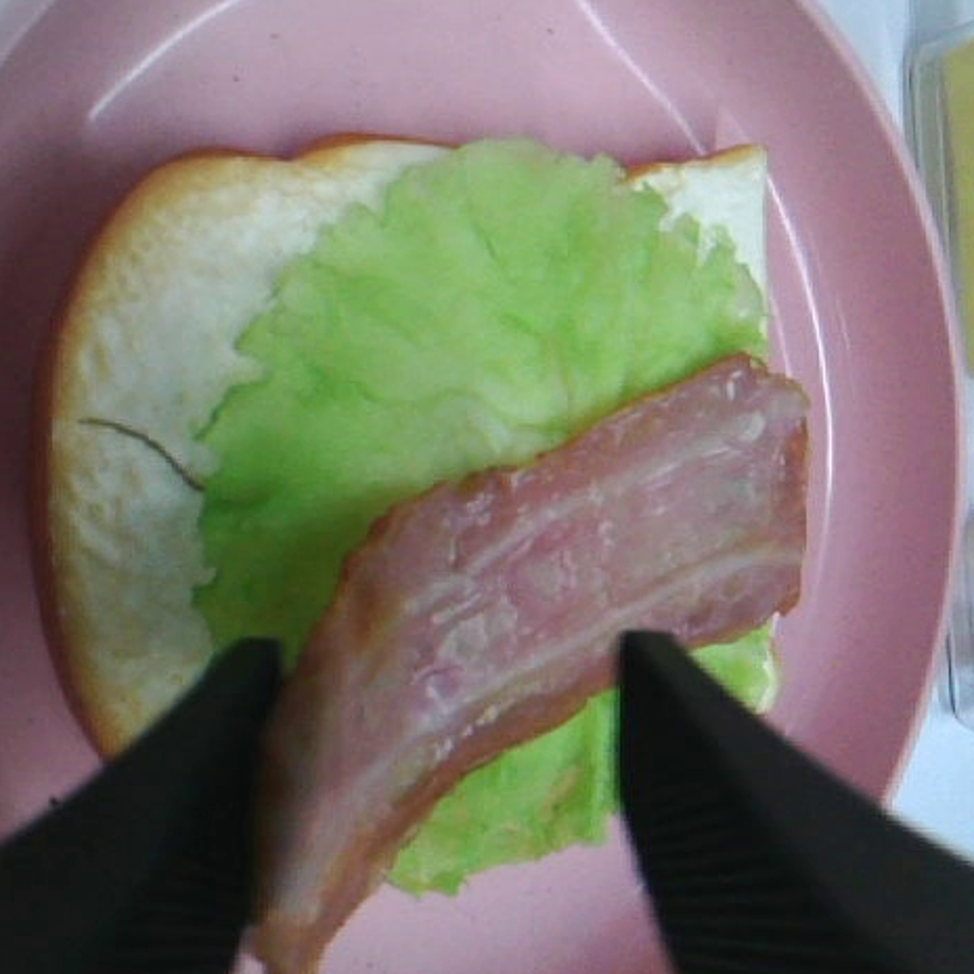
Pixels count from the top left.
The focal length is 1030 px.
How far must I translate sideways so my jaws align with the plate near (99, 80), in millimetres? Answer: Left by 45 millimetres.
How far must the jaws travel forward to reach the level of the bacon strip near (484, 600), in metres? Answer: ~0.028 metres.
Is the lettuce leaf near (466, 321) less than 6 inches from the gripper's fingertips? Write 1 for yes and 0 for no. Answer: 1
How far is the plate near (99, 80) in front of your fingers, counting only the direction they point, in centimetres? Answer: ~4.5 centimetres.
